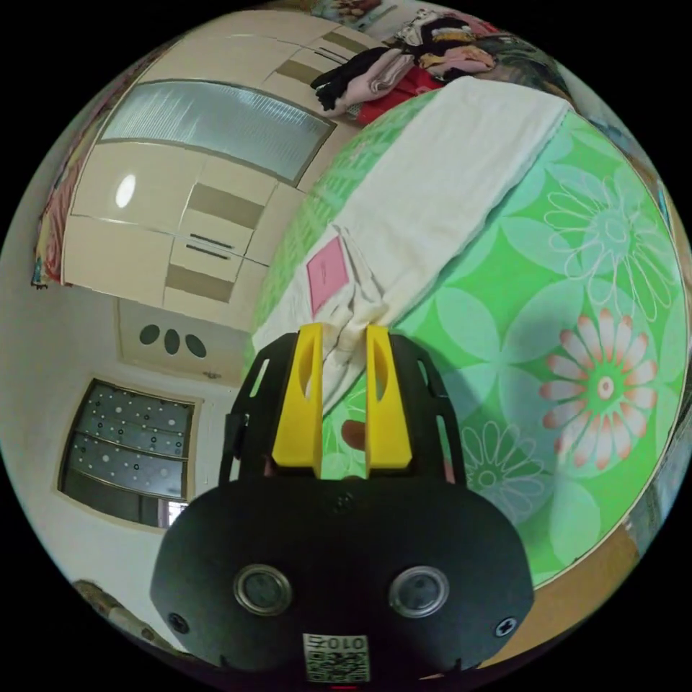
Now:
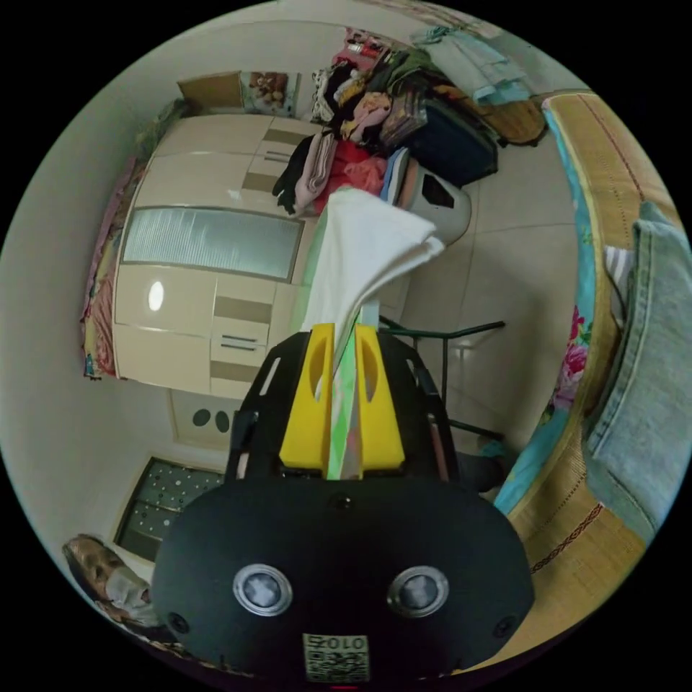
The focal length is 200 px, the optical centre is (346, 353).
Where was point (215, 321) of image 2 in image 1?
[186, 214]
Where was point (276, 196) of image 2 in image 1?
[315, 88]
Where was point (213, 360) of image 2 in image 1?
[173, 265]
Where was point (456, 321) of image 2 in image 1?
hidden
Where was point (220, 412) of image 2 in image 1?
[170, 330]
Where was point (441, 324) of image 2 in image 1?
hidden
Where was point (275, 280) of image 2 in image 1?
[278, 178]
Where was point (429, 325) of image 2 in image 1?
hidden
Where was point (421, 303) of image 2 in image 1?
hidden
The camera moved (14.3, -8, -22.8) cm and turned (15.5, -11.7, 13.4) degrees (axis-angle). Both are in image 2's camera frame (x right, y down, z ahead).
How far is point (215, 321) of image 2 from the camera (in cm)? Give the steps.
Match in image 1: (186, 214)
Lens distortion: too large to triangulate
Depth by eye ≈ 128.2 cm
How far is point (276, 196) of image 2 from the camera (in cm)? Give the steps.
Match in image 1: (315, 88)
Lens distortion: too large to triangulate
Depth by eye ≈ 106.7 cm
